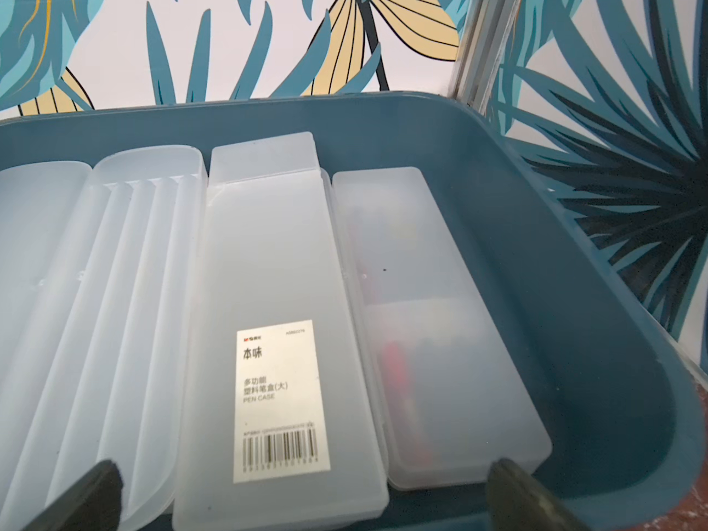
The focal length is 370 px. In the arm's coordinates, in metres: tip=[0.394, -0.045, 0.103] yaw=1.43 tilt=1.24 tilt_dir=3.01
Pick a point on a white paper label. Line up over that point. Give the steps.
White paper label: pixel (279, 414)
Going straight down, the gripper lands at: (304, 511)
Gap right in the picture ≈ -0.009 m
Gap up in the picture ≈ 0.028 m
Picture right, in the arm's axes = (cos(yaw), sin(yaw)) = (cos(1.43), sin(1.43)) = (0.140, 0.990)
Picture up, in the arm's axes = (-sin(yaw), cos(yaw)) = (-0.990, 0.140)
Move = gap right × picture right + gap up × picture up = -0.009 × (0.140, 0.990) + 0.028 × (-0.990, 0.140) = (-0.029, -0.005) m
Goal = tip + move = (0.394, -0.045) + (-0.029, -0.005) = (0.365, -0.050) m
Distance to move = √((-0.029)² + (-0.005)²) = 0.029 m
Lined up already (within 0.02 m)? 0.029 ≥ 0.02, so no
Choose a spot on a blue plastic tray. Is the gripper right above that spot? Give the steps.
Blue plastic tray: pixel (604, 373)
Going straight down, the gripper lands at: (304, 511)
Gap right in the picture ≈ 0.122 m
Gap up in the picture ≈ 0.048 m
Picture right, in the arm's axes = (cos(yaw), sin(yaw)) = (cos(1.43), sin(1.43)) = (0.140, 0.990)
Picture up, in the arm's axes = (-sin(yaw), cos(yaw)) = (-0.990, 0.140)
Move = gap right × picture right + gap up × picture up = 0.122 × (0.140, 0.990) + 0.048 × (-0.990, 0.140) = (-0.030, 0.128) m
Goal = tip + move = (0.394, -0.045) + (-0.030, 0.128) = (0.364, 0.083) m
Distance to move = √((-0.030)² + 0.128²) = 0.131 m
Lined up (within 0.02 m)? 0.131 ≥ 0.02, so no
